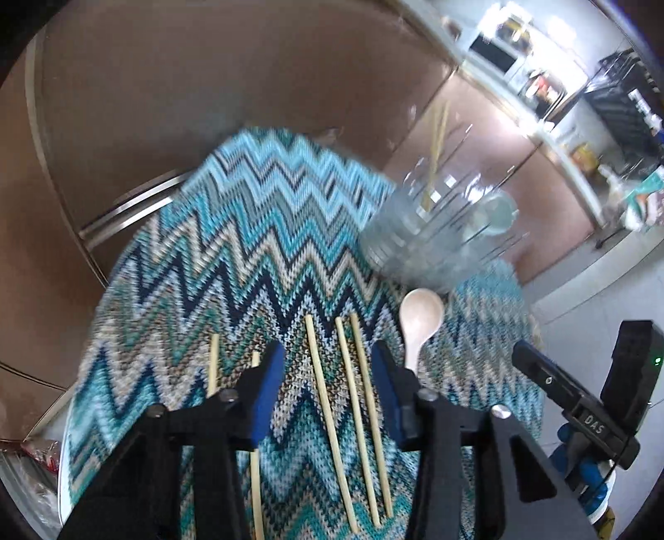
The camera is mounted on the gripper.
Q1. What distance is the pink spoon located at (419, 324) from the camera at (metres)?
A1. 0.244 metres

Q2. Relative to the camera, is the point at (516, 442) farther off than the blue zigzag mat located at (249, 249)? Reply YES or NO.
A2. NO

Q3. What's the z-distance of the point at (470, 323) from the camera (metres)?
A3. 0.301 metres

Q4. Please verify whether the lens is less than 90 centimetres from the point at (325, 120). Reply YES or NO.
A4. YES

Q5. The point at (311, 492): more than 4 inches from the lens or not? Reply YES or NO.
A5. YES

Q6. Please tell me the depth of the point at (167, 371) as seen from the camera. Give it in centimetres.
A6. 14.4 centimetres

